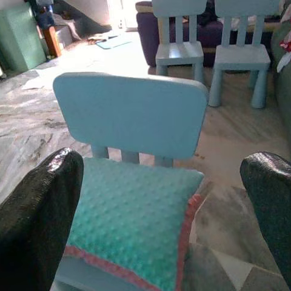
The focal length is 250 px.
Say the depth of the spot at <136, 181>. Measure in cm. Round it. Leave out the unit.
54
What distance is there between the spot at <138, 113> and the pillow seen at <130, 218>? Measure in cm. Round it. Leave out the unit.
22
farther from camera: the spot at <249, 185> or the pillow seen at <130, 218>?
pillow seen at <130, 218>
distance from camera to the spot at <88, 232>? Measure in cm. Round it. Leave out the unit.
48
